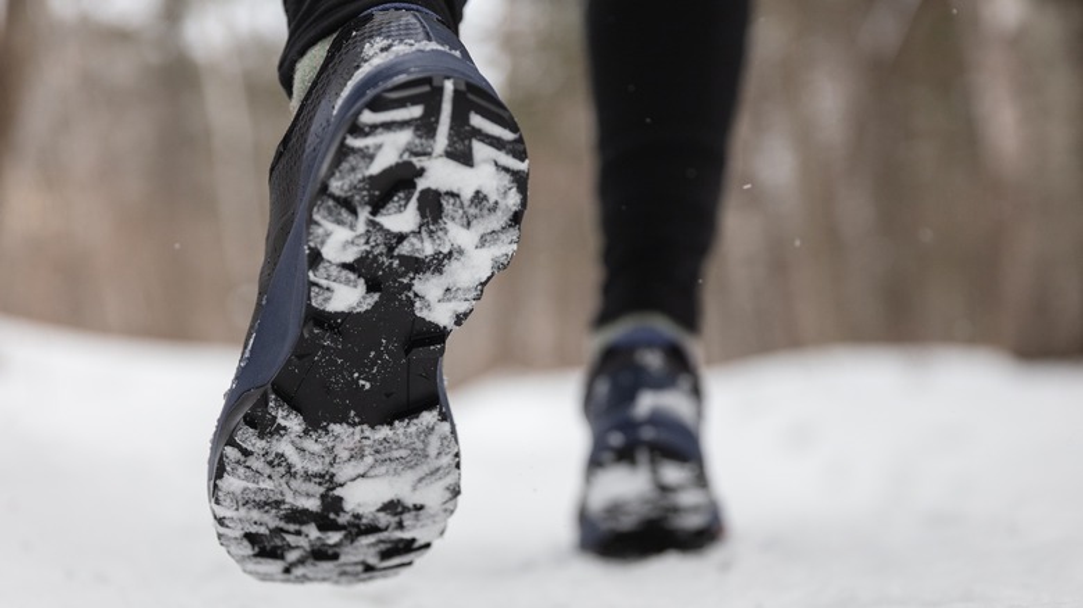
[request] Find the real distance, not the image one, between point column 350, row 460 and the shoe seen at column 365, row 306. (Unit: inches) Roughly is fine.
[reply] 3 inches
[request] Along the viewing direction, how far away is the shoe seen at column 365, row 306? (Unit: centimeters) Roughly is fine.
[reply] 60 centimeters
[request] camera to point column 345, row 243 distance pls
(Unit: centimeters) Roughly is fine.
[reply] 58 centimeters
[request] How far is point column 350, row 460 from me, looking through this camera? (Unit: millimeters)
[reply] 632 millimeters
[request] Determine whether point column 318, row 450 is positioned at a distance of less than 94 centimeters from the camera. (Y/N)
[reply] Y
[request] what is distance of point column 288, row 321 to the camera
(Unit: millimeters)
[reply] 606 millimeters
